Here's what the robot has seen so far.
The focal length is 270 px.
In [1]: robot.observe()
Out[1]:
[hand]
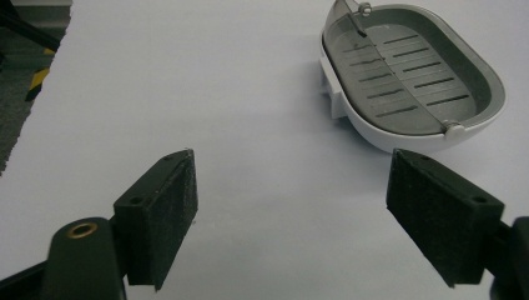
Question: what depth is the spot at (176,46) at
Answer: I'd say 0.236 m.

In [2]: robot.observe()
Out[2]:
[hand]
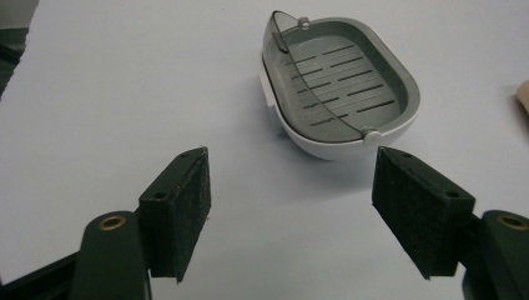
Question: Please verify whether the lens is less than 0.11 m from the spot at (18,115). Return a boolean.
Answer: False

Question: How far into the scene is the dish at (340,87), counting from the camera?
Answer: Roughly 0.192 m.

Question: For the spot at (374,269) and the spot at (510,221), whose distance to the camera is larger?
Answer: The spot at (374,269).

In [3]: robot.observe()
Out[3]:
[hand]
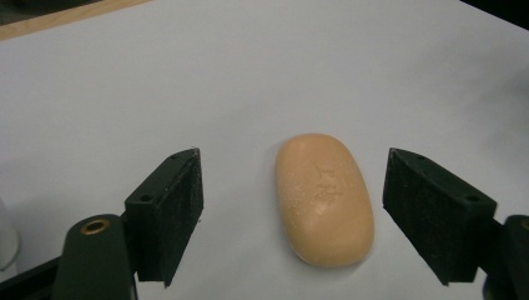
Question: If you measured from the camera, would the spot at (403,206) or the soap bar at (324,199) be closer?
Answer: Looks like the spot at (403,206).

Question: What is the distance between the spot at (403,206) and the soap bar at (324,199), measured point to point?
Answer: Best guess: 0.072 m.

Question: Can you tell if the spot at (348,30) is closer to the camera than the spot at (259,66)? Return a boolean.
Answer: False

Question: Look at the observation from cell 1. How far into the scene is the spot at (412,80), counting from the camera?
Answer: 0.179 m.

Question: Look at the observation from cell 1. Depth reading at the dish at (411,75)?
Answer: Roughly 0.182 m.

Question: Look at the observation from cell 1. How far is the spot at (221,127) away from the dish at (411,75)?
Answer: My estimate is 0.134 m.

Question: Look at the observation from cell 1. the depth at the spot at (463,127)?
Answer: The spot at (463,127) sits about 0.135 m away.

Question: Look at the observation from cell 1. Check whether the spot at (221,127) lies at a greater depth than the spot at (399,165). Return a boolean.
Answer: True

